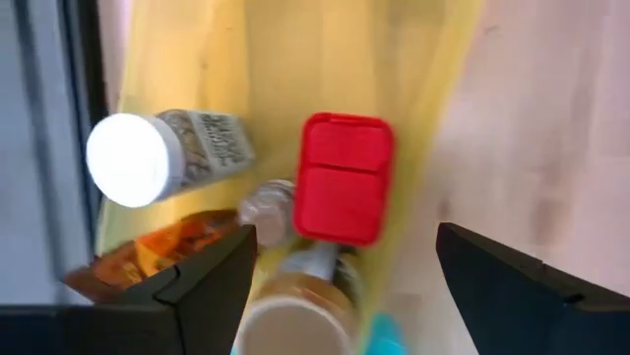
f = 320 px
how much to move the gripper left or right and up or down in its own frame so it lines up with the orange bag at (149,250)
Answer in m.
0.110 meters to the left and 0.047 meters down

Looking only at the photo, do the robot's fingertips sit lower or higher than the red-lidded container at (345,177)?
lower

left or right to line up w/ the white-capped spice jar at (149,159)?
left

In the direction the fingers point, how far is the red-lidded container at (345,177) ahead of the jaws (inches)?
about 2.0 inches

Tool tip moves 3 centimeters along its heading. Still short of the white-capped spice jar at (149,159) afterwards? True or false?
true

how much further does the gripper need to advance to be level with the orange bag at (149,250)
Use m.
about 0.064 meters

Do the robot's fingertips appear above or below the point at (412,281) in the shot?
above

